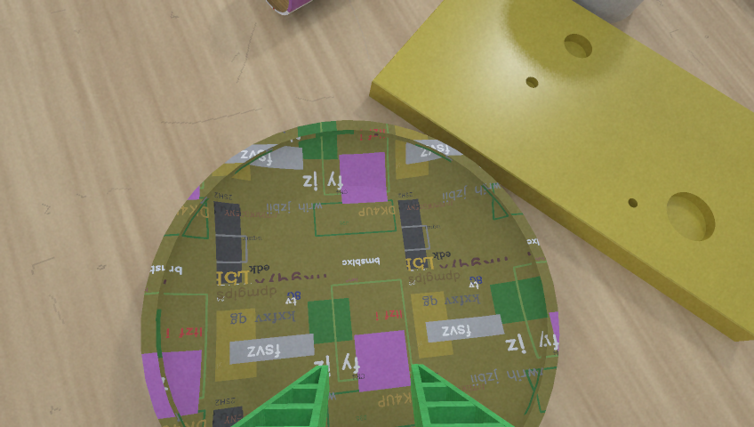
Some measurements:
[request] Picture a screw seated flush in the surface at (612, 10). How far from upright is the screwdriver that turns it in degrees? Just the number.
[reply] 87
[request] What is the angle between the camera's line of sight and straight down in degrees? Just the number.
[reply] 22
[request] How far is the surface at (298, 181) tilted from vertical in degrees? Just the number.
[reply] 66
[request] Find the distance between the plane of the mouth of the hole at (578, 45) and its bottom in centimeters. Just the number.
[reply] 0.5
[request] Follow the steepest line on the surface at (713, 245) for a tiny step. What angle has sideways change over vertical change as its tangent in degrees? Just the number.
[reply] 90
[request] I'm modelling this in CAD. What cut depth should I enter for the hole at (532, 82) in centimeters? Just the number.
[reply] 0.4
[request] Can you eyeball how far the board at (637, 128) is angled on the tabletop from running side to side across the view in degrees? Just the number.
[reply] 34
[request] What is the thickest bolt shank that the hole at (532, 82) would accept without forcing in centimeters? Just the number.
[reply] 0.7
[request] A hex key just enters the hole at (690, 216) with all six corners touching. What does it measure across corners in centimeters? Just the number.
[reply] 2.4
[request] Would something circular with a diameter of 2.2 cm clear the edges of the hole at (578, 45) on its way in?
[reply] No
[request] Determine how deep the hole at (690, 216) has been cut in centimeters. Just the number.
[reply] 0.5
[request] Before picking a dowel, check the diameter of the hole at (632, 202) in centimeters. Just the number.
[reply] 0.5
